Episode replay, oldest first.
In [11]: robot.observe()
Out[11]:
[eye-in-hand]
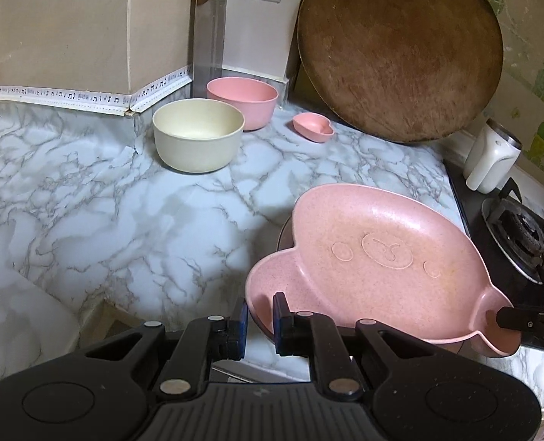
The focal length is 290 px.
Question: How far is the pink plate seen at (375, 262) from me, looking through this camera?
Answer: 22.7 centimeters.

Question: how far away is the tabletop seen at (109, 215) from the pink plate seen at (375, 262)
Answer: 26.2 centimeters.

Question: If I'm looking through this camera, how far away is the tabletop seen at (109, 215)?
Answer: 26.8 centimeters.

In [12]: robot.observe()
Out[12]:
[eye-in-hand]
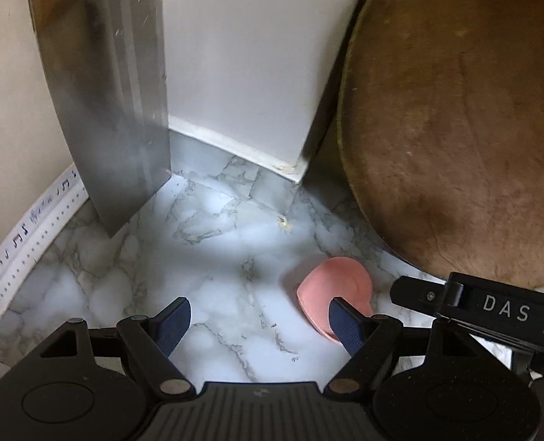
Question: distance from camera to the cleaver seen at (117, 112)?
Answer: 17.2 centimeters.

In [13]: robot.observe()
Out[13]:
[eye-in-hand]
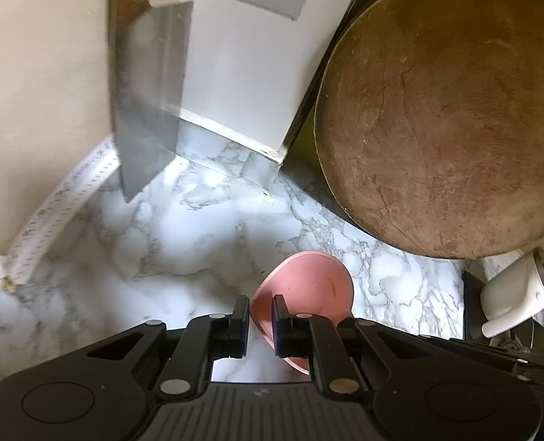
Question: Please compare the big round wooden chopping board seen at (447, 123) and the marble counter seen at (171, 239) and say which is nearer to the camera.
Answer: The big round wooden chopping board.

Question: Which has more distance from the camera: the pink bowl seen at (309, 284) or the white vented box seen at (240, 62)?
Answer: The white vented box.

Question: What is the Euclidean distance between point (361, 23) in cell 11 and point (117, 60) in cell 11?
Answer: 36.8 centimeters.

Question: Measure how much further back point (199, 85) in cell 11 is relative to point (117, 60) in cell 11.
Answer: 16.0 centimeters.

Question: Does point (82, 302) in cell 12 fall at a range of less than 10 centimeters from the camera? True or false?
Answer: False.

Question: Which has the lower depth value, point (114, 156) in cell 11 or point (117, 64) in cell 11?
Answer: Point (117, 64) in cell 11.

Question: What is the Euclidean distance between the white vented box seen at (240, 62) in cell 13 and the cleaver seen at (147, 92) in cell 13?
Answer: 9.2 centimeters.

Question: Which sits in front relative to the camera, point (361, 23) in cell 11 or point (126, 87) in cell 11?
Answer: Point (126, 87) in cell 11.

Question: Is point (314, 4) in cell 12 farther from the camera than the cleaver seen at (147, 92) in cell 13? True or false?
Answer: False.

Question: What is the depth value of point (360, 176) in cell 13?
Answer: 29.7 centimeters.

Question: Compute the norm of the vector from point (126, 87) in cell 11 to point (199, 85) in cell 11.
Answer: 15.8 centimeters.

